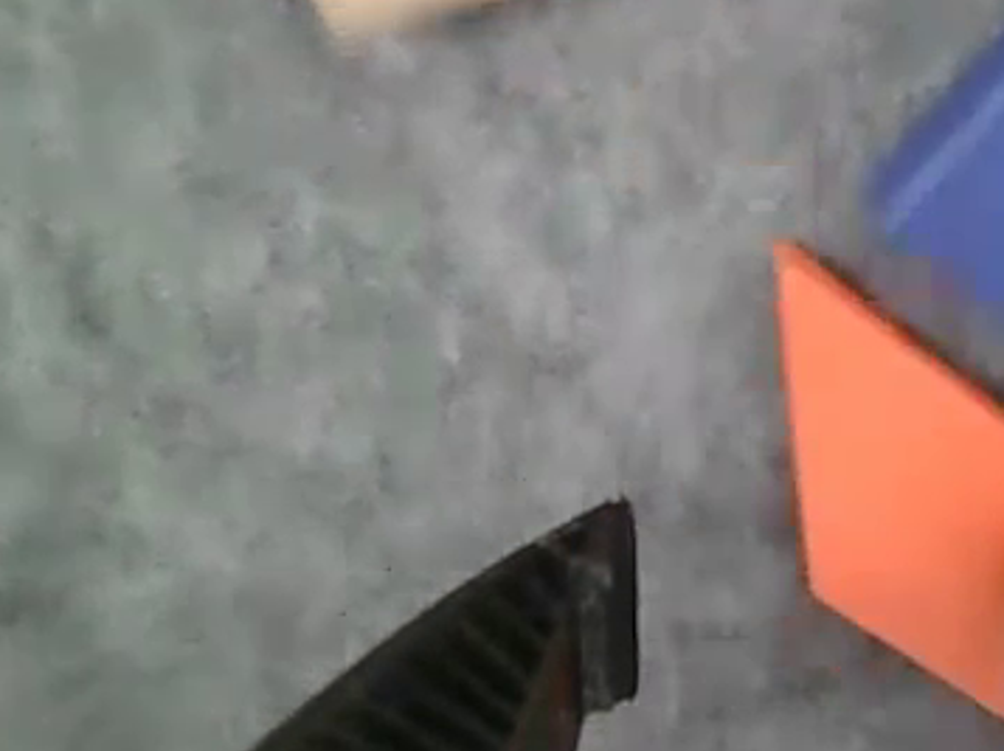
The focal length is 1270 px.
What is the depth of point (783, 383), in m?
0.122
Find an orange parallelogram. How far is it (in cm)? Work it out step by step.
Location: (935, 499)
Edge pixels: (829, 607), (990, 400)
Apparent span = sqrt((990 - 829)**2 + (607 - 400)**2) = 262 px
Real span ~ 2.6 cm
Depth = focal length * real span / apparent span = 1270 * 2.6 / 262 = 12.6 cm
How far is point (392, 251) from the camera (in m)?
0.114
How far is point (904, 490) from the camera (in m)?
0.120
